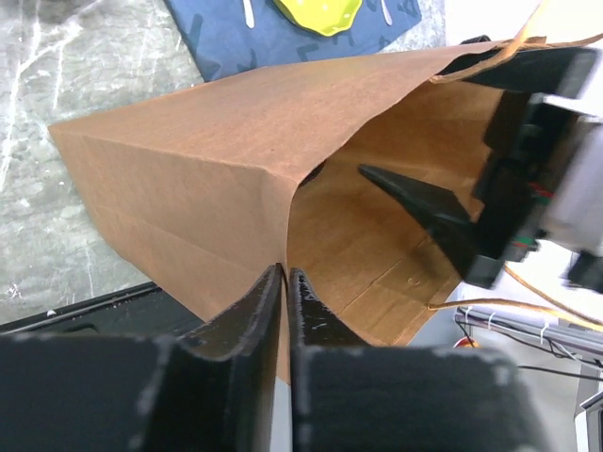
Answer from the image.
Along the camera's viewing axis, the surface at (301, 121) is 17.6 cm out.
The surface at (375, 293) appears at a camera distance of 25.5 cm.
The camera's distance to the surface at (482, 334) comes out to 89.1 cm.
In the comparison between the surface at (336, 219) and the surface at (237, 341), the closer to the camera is the surface at (237, 341).
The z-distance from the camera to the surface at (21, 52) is 31.9 cm.
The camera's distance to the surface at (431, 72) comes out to 19.8 cm.
